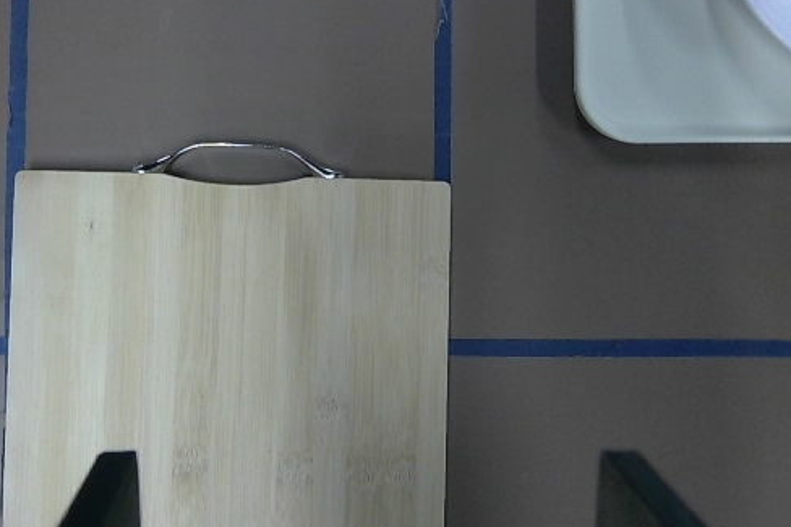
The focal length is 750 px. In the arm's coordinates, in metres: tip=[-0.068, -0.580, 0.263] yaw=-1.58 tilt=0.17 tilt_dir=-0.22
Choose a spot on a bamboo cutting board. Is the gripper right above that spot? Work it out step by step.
Bamboo cutting board: at (247, 336)
Going straight down, the gripper lands at: (315, 330)
Offset right in the picture ≈ -0.038 m
Offset up in the picture ≈ -0.002 m
Picture right, in the arm's axes = (cos(yaw), sin(yaw)) = (cos(-1.58), sin(-1.58)) = (-0.009, -1.000)
Picture up, in the arm's axes = (-sin(yaw), cos(yaw)) = (1.000, -0.009)
Move = offset right · picture right + offset up · picture up = -0.038 · (-0.009, -1.000) + (-0.002) · (1.000, -0.009) = (-0.002, 0.038) m
Goal = tip + move = (-0.068, -0.580) + (-0.002, 0.038) = (-0.070, -0.542) m
Distance to move = √((-0.002)² + 0.038²) = 0.038 m
Lined up (within 0.02 m)? 0.038 ≥ 0.02, so no
